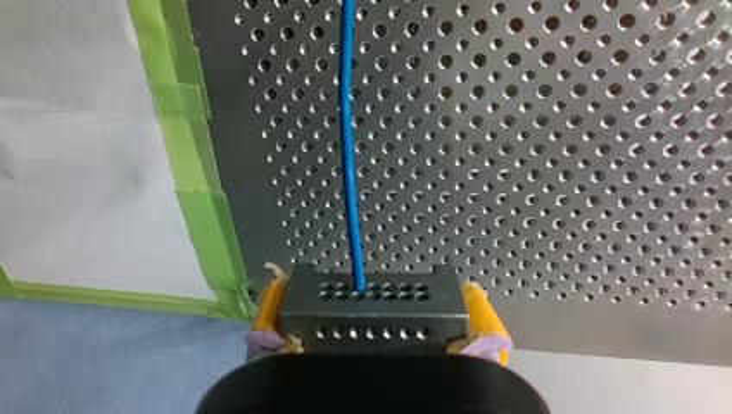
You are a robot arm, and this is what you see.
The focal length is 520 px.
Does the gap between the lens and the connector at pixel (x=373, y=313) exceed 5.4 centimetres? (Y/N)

Y

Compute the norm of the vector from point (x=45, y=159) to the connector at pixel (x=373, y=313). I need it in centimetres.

About 42.5 centimetres

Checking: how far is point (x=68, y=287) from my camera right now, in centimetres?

About 52.1 centimetres

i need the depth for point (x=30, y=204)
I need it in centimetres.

About 46.3 centimetres

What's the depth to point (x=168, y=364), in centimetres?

About 59.5 centimetres

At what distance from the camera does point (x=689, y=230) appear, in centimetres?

About 34.4 centimetres

